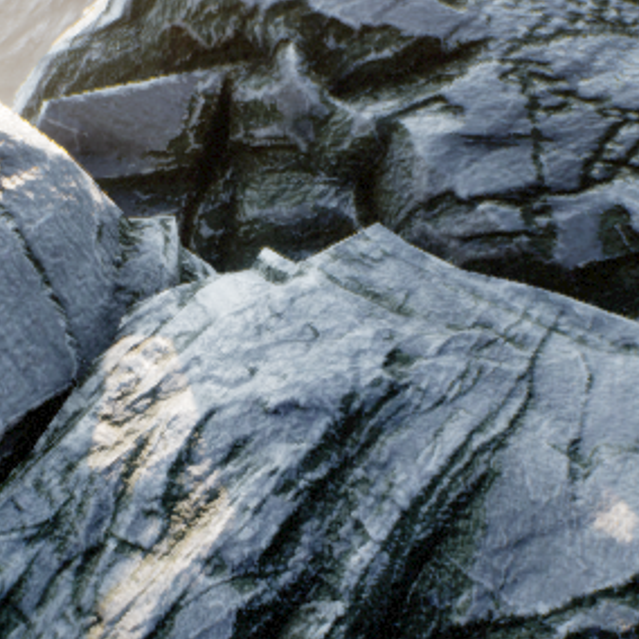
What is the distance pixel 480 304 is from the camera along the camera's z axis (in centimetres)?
625

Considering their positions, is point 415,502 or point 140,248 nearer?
point 415,502

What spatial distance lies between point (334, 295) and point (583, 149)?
3.99 m

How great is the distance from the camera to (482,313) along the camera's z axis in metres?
6.17

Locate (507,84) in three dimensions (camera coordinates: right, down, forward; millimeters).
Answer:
(2137, -2749, 9321)

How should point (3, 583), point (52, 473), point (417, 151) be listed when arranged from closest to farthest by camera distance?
point (3, 583) < point (52, 473) < point (417, 151)

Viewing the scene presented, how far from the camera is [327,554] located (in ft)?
14.7

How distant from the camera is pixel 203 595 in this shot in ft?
13.6

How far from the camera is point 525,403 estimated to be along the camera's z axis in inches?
215

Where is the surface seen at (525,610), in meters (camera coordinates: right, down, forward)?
(1.17, 1.72, 4.33)

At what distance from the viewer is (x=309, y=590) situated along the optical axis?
4.33 m

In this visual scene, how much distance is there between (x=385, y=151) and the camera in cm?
924

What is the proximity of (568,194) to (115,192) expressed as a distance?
629 cm

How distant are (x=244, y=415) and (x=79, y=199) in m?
3.19

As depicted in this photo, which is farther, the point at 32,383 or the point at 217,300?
the point at 217,300

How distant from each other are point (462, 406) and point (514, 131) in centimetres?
456

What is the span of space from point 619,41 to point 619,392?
240 inches

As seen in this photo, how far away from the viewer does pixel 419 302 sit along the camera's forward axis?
6344mm

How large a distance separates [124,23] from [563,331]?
386 inches

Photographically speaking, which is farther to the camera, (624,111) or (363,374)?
(624,111)

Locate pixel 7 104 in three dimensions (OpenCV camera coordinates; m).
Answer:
(-29.67, -20.24, 66.02)

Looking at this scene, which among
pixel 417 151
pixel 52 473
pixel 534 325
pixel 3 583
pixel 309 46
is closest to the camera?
pixel 3 583

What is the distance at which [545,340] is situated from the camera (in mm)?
5891
